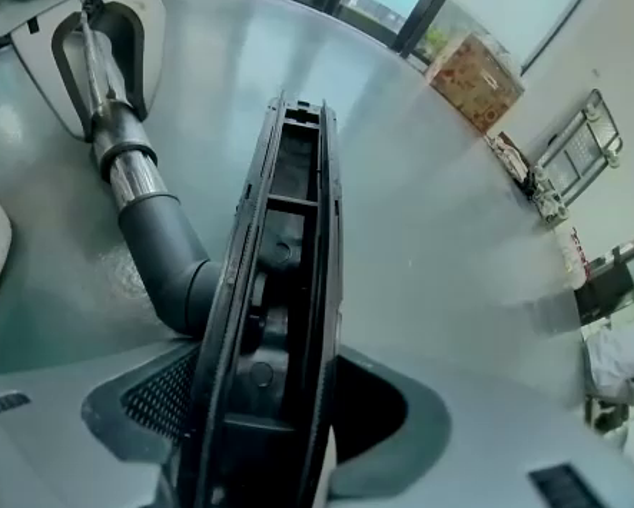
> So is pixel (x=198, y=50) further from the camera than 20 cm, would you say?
Yes.
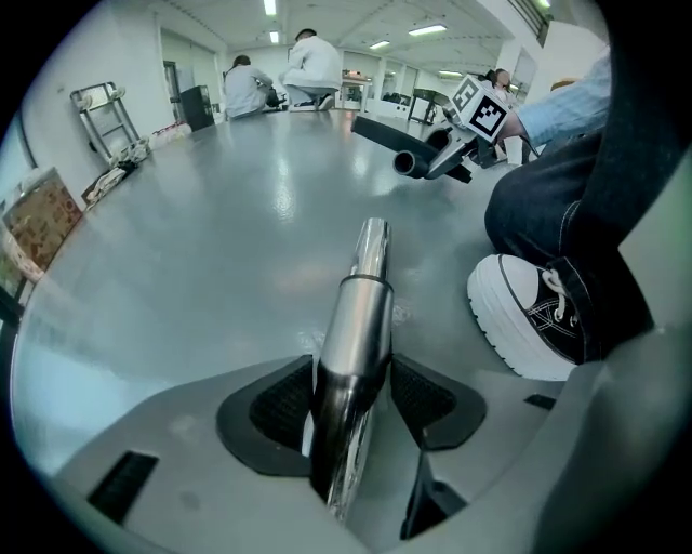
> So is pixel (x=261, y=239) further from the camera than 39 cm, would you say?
No.
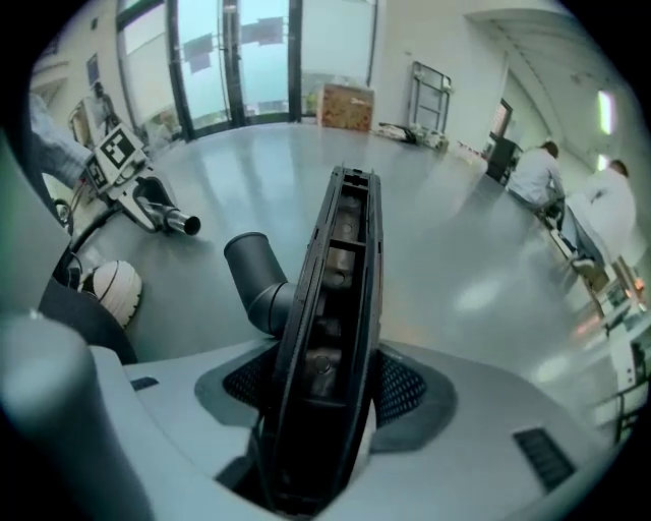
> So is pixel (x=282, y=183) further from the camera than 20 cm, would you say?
Yes.
